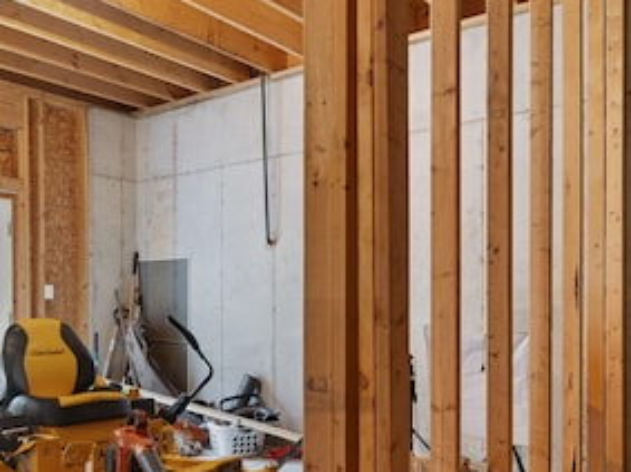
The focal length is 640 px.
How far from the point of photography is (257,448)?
441cm

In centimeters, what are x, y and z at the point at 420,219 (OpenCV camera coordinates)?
(75, -10, 445)

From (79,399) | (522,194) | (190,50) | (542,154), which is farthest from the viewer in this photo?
(190,50)

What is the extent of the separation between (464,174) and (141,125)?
3.61 metres

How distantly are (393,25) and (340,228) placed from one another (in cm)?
47

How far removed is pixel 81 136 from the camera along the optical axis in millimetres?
6254

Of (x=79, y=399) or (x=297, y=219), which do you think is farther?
(x=297, y=219)

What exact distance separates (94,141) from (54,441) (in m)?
3.99

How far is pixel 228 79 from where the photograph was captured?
18.2 ft

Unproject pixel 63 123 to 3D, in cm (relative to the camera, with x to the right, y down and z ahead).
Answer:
(-220, -95, 619)

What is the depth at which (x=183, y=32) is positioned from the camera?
183 inches

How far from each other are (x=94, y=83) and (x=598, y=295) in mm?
4585

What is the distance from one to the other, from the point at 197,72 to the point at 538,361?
4.26m

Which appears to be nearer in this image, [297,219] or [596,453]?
[596,453]

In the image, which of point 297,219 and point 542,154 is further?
point 297,219

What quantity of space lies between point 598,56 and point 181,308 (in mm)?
4090

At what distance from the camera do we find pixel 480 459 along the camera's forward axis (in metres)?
3.81

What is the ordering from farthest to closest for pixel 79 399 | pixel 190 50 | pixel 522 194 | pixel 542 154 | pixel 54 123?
1. pixel 54 123
2. pixel 190 50
3. pixel 522 194
4. pixel 79 399
5. pixel 542 154

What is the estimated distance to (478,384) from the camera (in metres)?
3.68

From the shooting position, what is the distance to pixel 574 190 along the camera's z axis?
2.87 metres

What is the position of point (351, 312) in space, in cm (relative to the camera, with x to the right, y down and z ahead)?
(9, 18, 144)

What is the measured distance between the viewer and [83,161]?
6223 millimetres

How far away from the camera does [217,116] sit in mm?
5840
